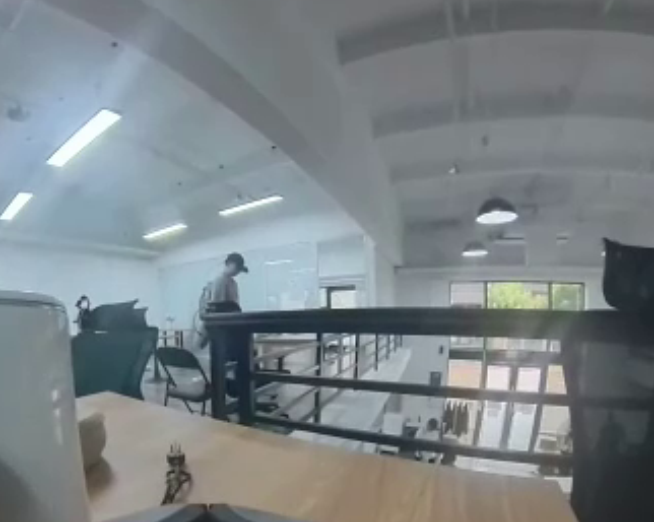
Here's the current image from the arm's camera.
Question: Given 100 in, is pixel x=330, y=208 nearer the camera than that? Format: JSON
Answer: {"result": false}

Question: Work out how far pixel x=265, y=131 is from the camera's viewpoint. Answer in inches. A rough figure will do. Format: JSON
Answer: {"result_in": 76}

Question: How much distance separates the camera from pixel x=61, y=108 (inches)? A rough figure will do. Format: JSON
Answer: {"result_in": 104}

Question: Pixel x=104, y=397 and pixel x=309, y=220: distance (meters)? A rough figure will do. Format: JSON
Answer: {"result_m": 4.97}

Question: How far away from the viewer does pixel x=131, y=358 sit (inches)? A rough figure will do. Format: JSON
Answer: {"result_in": 45}

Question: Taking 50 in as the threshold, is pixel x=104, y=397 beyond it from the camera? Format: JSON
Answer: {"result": false}

